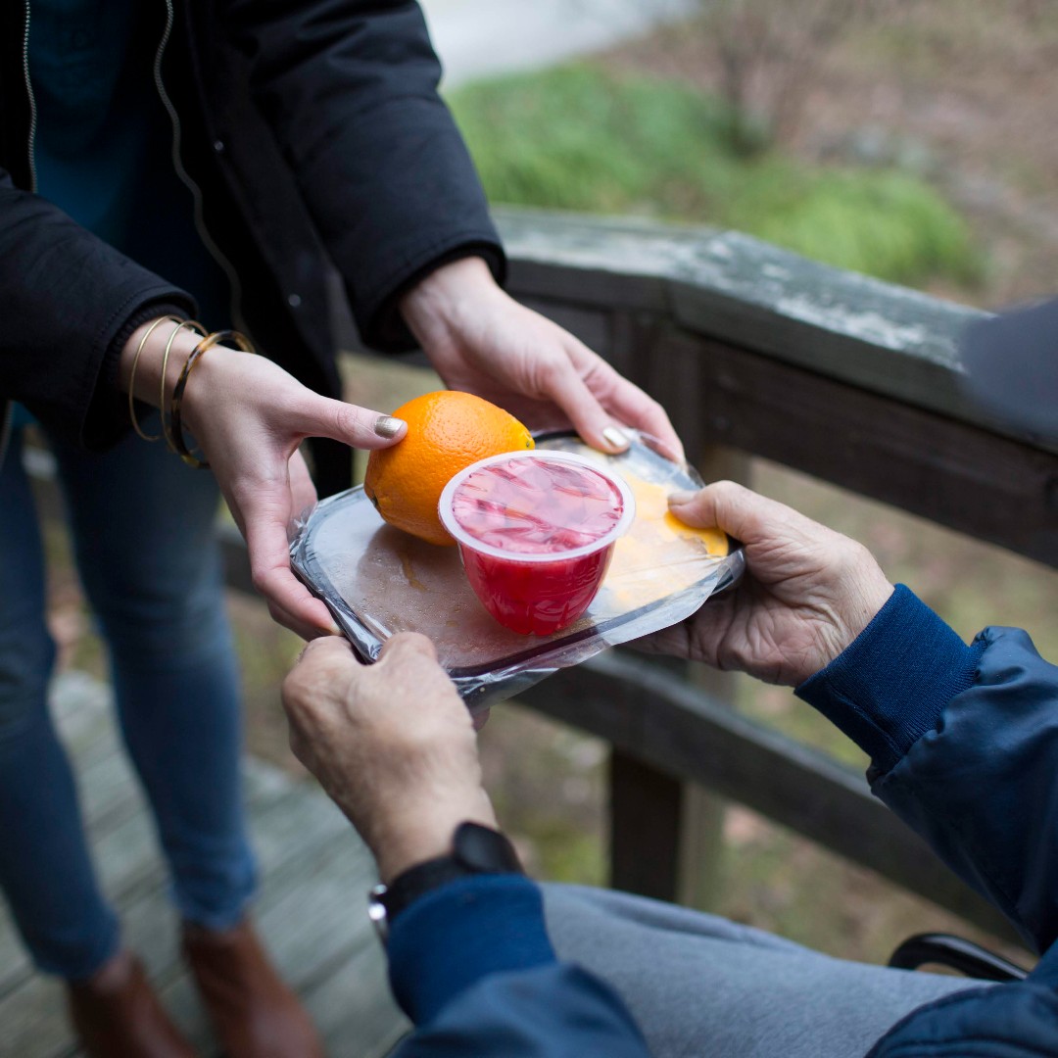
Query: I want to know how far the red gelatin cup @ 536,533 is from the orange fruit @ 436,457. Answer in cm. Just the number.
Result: 6.6
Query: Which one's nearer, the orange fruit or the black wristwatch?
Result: black wristwatch
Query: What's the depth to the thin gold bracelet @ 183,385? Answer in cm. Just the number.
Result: 75.2
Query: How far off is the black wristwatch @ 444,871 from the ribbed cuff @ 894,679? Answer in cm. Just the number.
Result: 23.2
